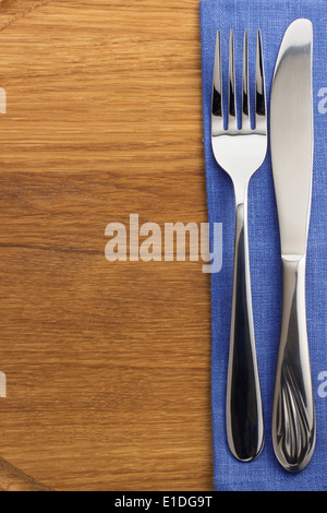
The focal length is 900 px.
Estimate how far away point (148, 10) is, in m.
0.449
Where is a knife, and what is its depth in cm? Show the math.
Location: (293, 245)
Endpoints: (293, 22), (293, 470)
Span in the image = 470 - 22 = 448 px
Physical span: about 21.5 cm
Distance = focal length * physical span / span in the image = 900 * 21.5 / 448 = 43.2 cm
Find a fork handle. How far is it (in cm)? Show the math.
Location: (243, 356)
Endpoints: (245, 190), (245, 461)
Span in the image = 461 - 190 = 271 px
Physical span: about 12.7 cm
Distance = focal length * physical span / span in the image = 900 * 12.7 / 271 = 42.2 cm
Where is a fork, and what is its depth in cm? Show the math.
Location: (241, 170)
Endpoints: (231, 33), (244, 458)
Span in the image = sqrt((244 - 231)^2 + (458 - 33)^2) = 425 px
Physical span: about 20.1 cm
Distance = focal length * physical span / span in the image = 900 * 20.1 / 425 = 42.6 cm
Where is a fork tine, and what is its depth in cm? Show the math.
Location: (217, 90)
Endpoints: (216, 132), (218, 31)
Span in the image = sqrt((218 - 216)^2 + (132 - 31)^2) = 101 px
Physical span: about 5.0 cm
Distance = focal length * physical span / span in the image = 900 * 5.0 / 101 = 44.6 cm
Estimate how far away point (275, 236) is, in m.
0.434
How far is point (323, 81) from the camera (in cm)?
44.1
